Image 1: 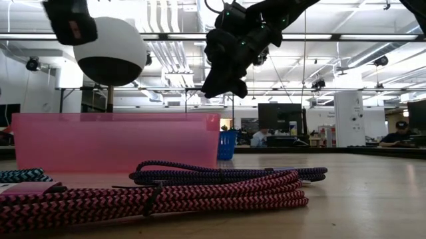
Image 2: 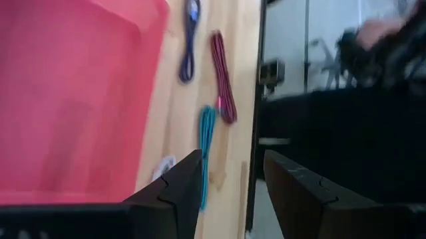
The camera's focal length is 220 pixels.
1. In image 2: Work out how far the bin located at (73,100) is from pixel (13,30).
Approx. 8.0 centimetres
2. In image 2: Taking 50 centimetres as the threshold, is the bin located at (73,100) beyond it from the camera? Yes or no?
No
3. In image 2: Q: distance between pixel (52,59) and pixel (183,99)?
Approx. 15.6 centimetres
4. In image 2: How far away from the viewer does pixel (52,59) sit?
Approx. 22.2 centimetres
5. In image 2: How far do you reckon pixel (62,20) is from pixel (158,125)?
Approx. 15.5 centimetres
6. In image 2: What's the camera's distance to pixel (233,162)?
Approx. 36.3 centimetres
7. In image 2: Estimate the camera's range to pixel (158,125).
Approx. 28.6 centimetres
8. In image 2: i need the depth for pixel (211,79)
Approx. 34.8 centimetres
